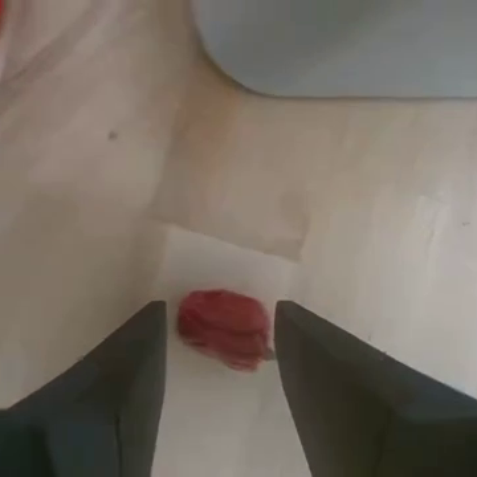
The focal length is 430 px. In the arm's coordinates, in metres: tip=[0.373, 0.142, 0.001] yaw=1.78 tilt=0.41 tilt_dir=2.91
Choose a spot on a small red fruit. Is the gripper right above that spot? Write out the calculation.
Small red fruit: pixel (221, 329)
Where the gripper would land: (219, 309)
Offset right in the image ≈ 0.001 m
Offset up in the image ≈ -0.005 m
Image right, in the arm's axes = (cos(yaw), sin(yaw)) = (cos(1.78), sin(1.78)) = (-0.208, 0.978)
Image up, in the arm's axes = (-sin(yaw), cos(yaw)) = (-0.978, -0.208)
Move = offset right × image right + offset up × image up = 0.001 × (-0.208, 0.978) + (-0.005) × (-0.978, -0.208) = (0.005, 0.002) m
Goal = tip + move = (0.373, 0.142) + (0.005, 0.002) = (0.378, 0.144) m
Distance to move = √(0.005² + 0.002²) = 0.005 m
Lined up (within 0.02 m)? 0.005 < 0.02, so yes
